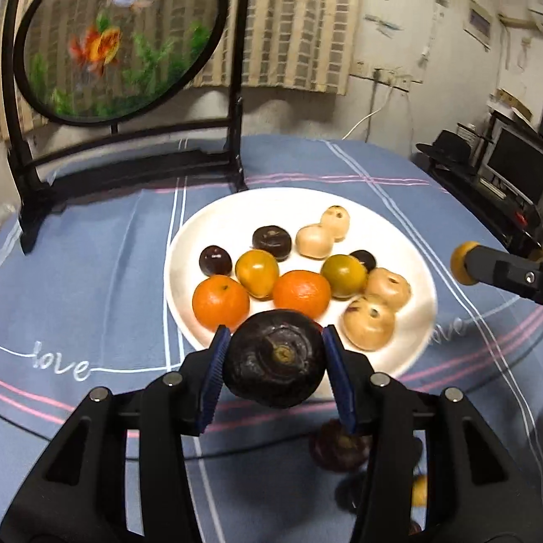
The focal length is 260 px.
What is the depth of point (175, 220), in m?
0.306
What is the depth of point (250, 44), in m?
0.610
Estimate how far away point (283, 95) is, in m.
0.846
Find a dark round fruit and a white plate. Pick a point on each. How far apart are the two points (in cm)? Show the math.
Dark round fruit: at (275, 368), depth ≈ 9.9 cm
White plate: at (200, 234), depth ≈ 25.5 cm
Difference across the image ≈ 10.6 cm
Depth difference = 25.5 − 9.9 = 15.6 cm
Distance = √(difference across the image² + depth difference²) = √(10.6² + 15.6²) = 18.9 cm
